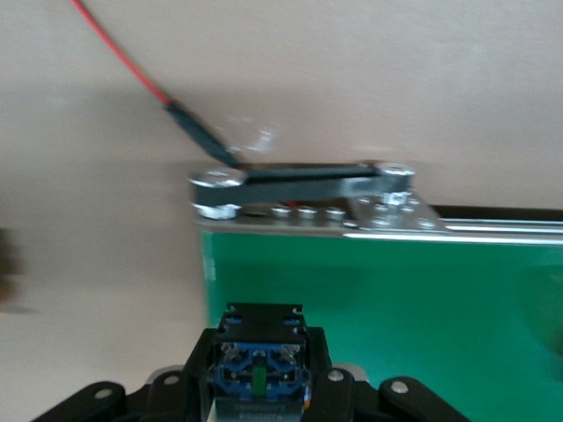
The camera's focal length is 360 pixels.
depth margin the spot at pixel <146, 49> over the green-capped button located at <259, 369>: 89 mm
the spot at pixel <401, 156>-the spot at pixel <230, 372> closer to camera: the spot at pixel <230, 372>
camera range to the spot at pixel <478, 81>: 220 mm
distance from camera to the spot at pixel <39, 117>: 237 mm
the spot at pixel <39, 117> ↔ the green-capped button located at <259, 369> distance: 219 mm
distance from the spot at pixel <230, 372> to the spot at pixel <146, 49>: 190 mm
the spot at pixel <541, 339> observed depth: 209 mm
